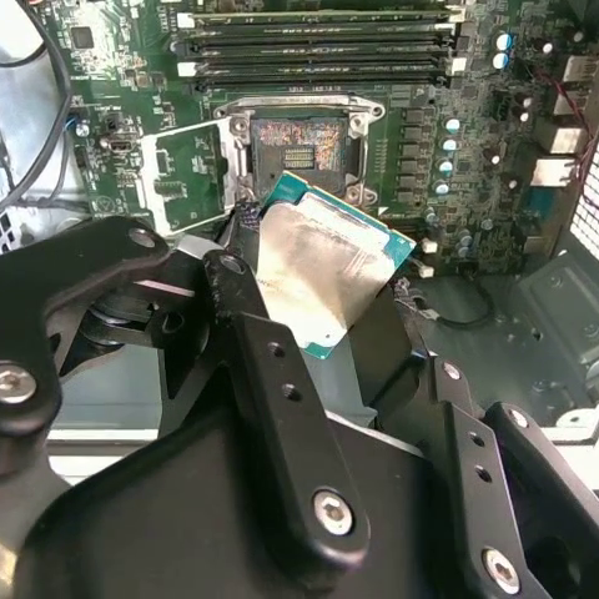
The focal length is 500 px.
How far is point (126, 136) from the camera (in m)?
0.304
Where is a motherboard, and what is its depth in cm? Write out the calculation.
Location: (413, 109)
Opposite edges: (75, 136), (583, 136)
Size in pixels = 583 - 75 = 508 px
Real size ~ 30.0 cm
Distance from the camera = focal length * real size / size in pixels = 500 * 30.0 / 508 = 29.5 cm
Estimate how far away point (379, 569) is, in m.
0.065
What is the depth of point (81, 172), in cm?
32.3
